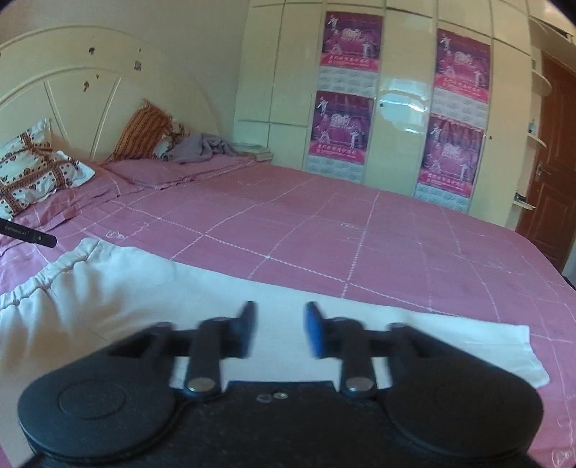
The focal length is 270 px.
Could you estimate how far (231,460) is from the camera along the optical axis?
3.6 cm

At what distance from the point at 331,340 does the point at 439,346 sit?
0.123 ft

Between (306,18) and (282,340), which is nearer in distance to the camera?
(282,340)

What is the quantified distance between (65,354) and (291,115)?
1.902 meters

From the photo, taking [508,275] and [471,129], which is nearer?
[508,275]

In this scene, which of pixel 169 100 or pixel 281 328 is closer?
pixel 281 328

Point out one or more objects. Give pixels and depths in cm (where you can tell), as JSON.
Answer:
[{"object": "grey cloth", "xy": [202, 148], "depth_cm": 122.8}, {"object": "pants", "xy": [119, 288], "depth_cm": 36.2}, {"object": "orange cushion", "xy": [144, 133], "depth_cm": 102.9}, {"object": "brown door", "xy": [551, 173]}]

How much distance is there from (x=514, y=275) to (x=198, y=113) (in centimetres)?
177.5

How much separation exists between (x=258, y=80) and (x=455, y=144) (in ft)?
4.807

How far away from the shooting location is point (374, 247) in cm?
59.4

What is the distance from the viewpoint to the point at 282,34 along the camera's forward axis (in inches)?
59.52

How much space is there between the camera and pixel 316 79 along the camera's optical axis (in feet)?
5.226

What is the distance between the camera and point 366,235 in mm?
654

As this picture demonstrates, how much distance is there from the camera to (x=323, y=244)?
0.584 m

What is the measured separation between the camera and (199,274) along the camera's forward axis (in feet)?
1.417

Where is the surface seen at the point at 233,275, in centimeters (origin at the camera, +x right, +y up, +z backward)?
(-8.5, -4.9, -45.1)

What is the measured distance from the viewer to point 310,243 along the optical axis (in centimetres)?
58.3

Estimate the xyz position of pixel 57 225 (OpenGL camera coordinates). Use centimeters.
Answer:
(-62.7, 5.9, -54.8)
